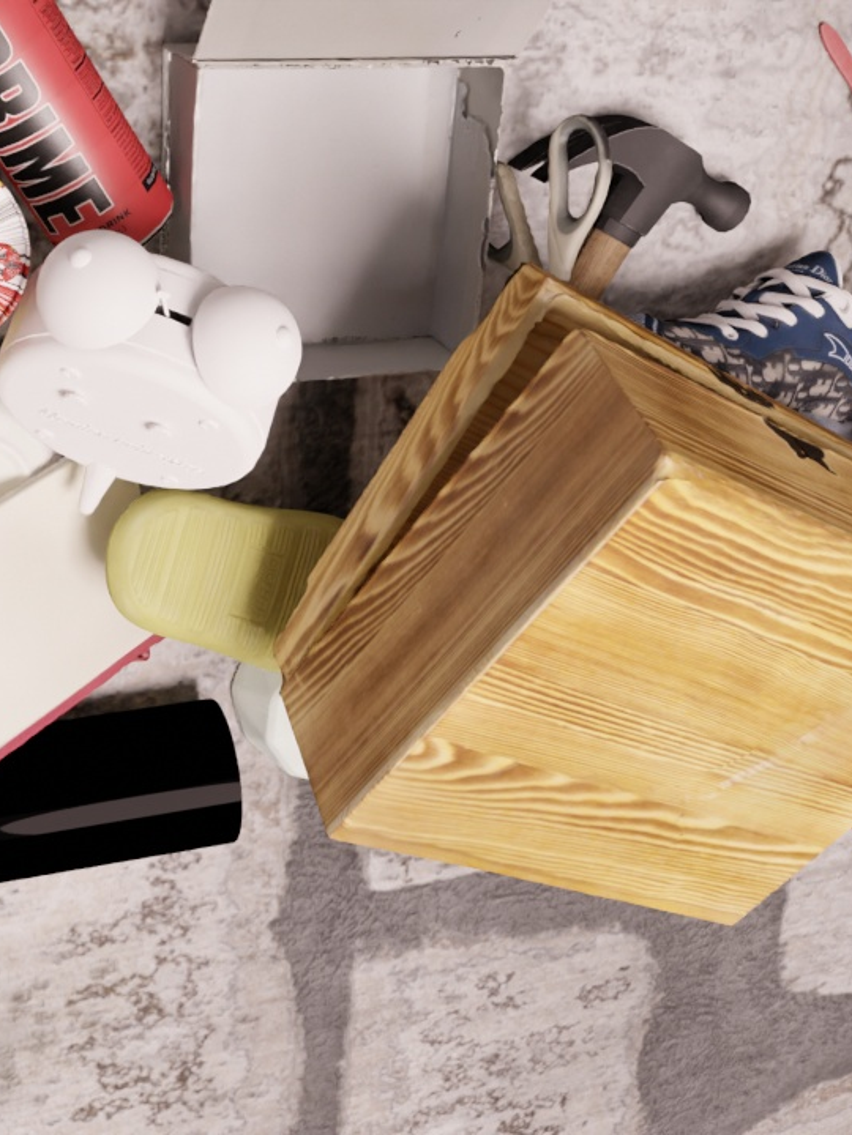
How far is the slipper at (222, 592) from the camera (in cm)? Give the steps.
Opposite edges: (111, 530), (303, 594)
Actual size parallel to the image plane ~ 11.0 cm
Size in pixels = sqrt((303 - 111)**2 + (594 - 530)**2) = 202 px
Focal length ~ 1450 px
Depth = focal length * actual size / size in pixels = 1450 * 11.0 / 202 = 79.0 cm
